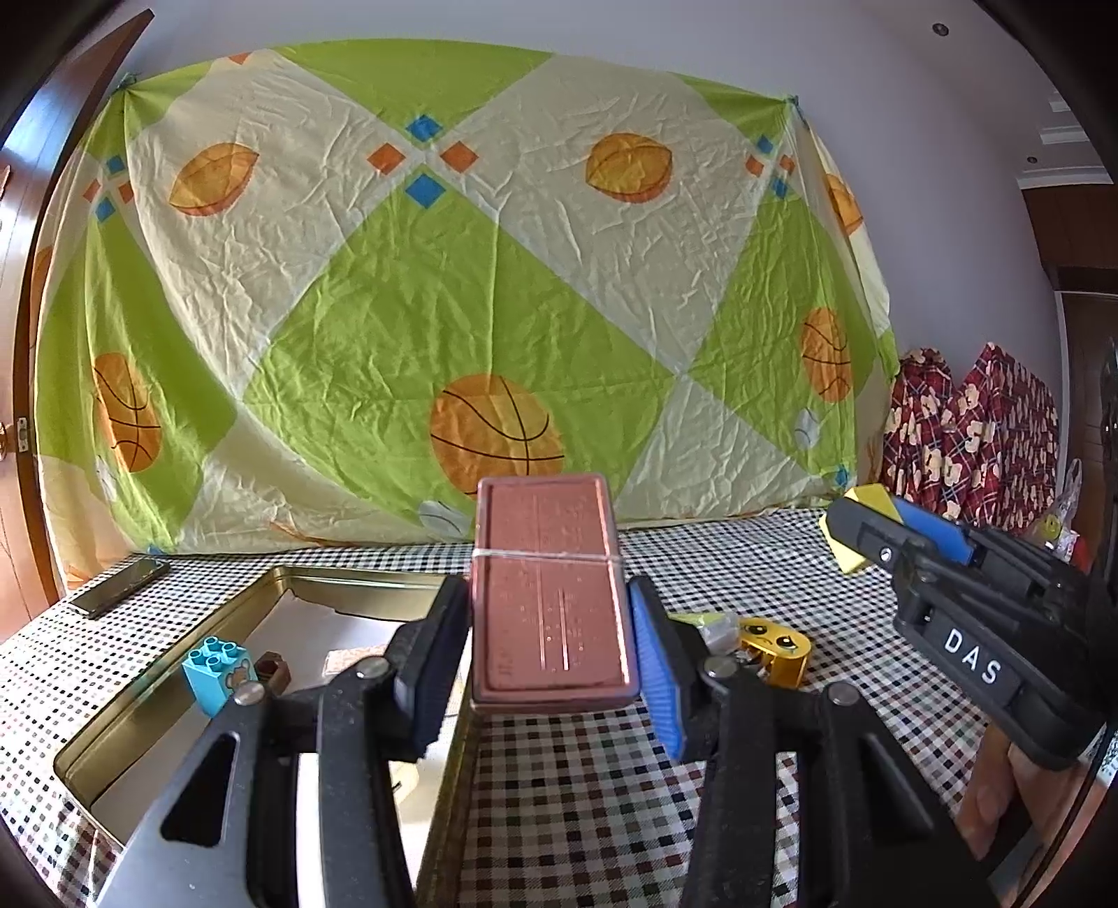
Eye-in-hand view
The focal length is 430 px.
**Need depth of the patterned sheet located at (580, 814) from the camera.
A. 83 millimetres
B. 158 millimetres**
B

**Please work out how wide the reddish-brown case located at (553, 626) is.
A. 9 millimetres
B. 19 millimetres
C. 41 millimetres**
C

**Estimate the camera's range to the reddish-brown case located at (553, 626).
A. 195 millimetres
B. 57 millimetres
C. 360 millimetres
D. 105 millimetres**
D

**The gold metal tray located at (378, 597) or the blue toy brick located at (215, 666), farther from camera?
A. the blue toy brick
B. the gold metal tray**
B

